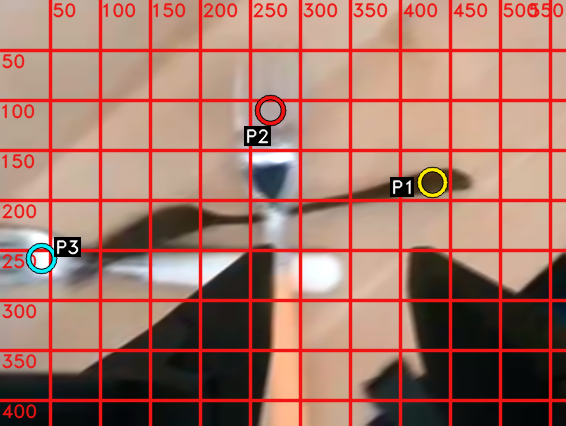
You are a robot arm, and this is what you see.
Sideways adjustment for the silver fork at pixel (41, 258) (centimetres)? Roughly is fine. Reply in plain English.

It's 12 cm to the left.

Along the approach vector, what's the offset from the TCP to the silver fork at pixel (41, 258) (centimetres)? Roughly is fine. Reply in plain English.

10 cm or so.

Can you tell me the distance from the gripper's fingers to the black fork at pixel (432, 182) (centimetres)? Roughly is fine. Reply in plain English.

15 cm in a straight line.

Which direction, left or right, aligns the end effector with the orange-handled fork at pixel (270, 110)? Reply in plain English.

left

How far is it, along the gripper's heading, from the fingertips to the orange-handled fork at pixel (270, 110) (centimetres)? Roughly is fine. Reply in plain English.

13 cm.

